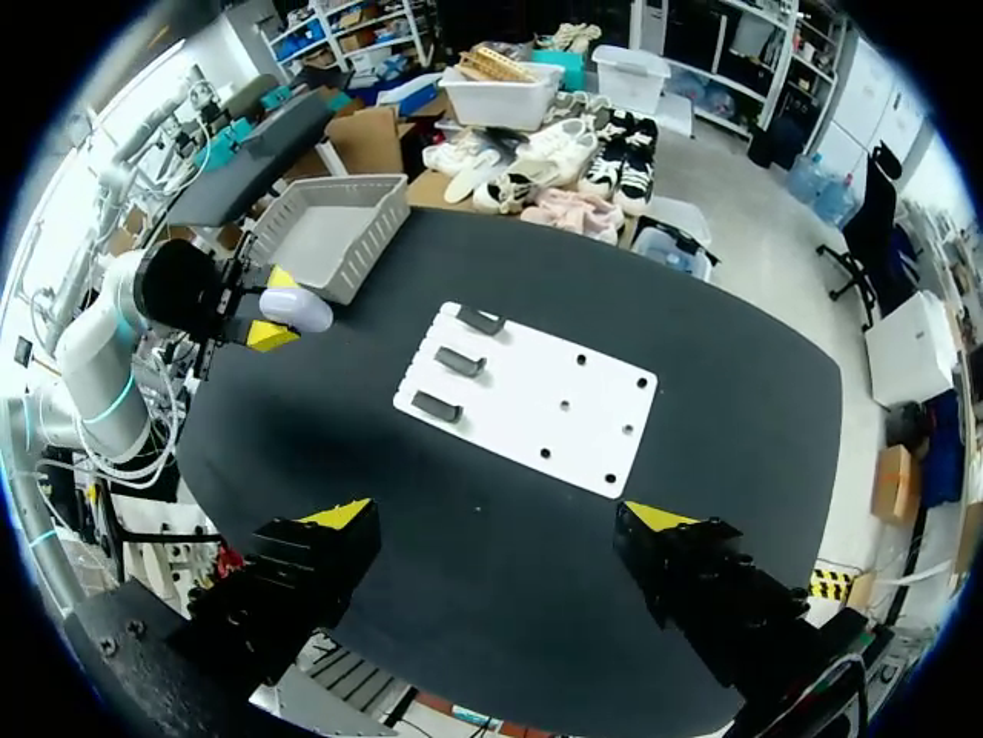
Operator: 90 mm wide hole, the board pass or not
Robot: no
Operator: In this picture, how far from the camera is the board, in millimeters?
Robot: ~379 mm
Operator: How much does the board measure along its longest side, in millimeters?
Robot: ~298 mm
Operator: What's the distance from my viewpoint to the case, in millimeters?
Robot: ~176 mm
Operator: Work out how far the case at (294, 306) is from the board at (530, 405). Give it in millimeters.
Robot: ~275 mm
